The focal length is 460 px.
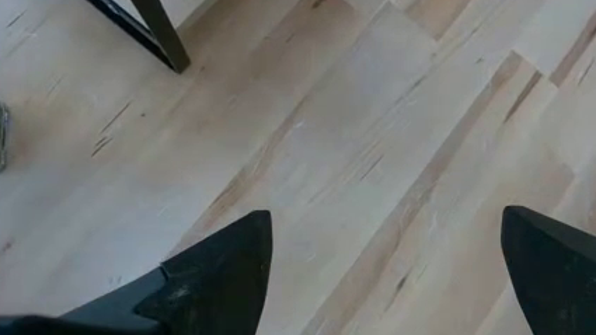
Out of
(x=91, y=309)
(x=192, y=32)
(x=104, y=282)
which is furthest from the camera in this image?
(x=192, y=32)

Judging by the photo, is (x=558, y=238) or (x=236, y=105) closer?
(x=558, y=238)

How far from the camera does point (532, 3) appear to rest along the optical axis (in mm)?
308

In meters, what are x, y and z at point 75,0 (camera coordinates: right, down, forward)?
(-0.134, -0.101, 0.283)

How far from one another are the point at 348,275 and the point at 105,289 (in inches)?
5.41

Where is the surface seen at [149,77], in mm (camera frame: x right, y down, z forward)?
(-89, -54, 281)

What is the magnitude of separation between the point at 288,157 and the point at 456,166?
0.109m

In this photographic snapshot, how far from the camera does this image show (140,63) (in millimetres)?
281

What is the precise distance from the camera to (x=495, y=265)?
28.3cm

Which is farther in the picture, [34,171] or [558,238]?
[34,171]

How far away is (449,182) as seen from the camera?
28.7 cm

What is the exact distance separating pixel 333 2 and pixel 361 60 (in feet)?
0.144

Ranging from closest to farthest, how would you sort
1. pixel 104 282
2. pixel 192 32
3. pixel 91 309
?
pixel 91 309 < pixel 104 282 < pixel 192 32

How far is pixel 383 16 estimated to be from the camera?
297 millimetres

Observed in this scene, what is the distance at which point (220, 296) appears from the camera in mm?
77

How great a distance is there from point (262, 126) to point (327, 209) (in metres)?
0.064

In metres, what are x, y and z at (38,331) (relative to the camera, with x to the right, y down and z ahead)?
(-0.021, 0.014, 0.040)

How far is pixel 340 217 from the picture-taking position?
0.280 metres

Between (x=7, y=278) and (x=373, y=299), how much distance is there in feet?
0.670

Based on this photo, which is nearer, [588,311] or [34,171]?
[588,311]

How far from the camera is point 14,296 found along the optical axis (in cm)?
26.2

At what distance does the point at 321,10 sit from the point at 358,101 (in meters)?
0.065

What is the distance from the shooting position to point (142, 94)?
0.279 meters
